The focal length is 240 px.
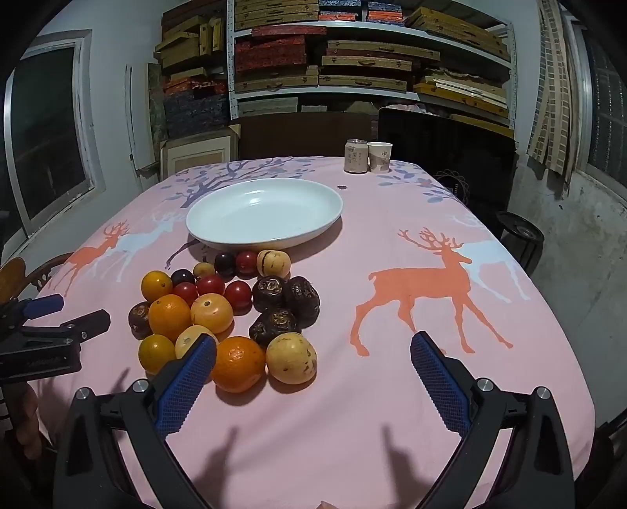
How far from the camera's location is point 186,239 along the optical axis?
14.33 inches

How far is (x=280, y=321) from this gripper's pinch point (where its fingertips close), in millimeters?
86

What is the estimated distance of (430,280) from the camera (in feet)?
0.899

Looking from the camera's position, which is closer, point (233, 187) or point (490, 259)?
point (490, 259)

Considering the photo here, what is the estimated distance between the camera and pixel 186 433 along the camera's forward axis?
5.28 inches

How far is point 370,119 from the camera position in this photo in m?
1.235

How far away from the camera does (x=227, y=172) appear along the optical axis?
2.191 ft

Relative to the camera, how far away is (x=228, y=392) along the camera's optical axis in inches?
6.22

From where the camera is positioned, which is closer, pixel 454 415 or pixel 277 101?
pixel 454 415

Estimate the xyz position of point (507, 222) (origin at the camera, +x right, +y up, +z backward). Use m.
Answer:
(1.128, 0.263, -1.070)

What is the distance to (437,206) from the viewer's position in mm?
440

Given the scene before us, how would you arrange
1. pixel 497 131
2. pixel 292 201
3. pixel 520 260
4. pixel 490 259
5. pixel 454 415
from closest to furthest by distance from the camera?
pixel 454 415 → pixel 490 259 → pixel 292 201 → pixel 497 131 → pixel 520 260

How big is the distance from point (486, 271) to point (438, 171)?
1.263m

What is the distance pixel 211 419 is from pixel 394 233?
1.124 ft

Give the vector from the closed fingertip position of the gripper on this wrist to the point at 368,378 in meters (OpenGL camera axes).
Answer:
(0.042, -0.054, -0.050)

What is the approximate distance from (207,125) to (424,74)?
1.533 metres

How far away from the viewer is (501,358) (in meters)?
0.174

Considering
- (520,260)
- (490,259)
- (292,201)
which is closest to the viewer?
(490,259)

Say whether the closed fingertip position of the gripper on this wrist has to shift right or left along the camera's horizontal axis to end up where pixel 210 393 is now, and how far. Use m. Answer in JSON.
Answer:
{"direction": "left", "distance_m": 0.088}

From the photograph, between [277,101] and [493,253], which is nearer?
[493,253]

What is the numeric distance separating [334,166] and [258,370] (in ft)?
2.104

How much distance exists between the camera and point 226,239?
34.3 cm

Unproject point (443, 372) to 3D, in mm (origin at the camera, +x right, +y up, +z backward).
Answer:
(48, -39, -75)

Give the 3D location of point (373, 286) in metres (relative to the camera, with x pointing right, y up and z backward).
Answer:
(0.066, -0.022, -0.269)

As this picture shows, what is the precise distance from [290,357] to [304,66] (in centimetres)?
155.4

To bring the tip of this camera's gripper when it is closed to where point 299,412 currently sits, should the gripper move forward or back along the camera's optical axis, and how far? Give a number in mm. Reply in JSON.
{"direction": "forward", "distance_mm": 28}

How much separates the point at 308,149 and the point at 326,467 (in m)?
1.530
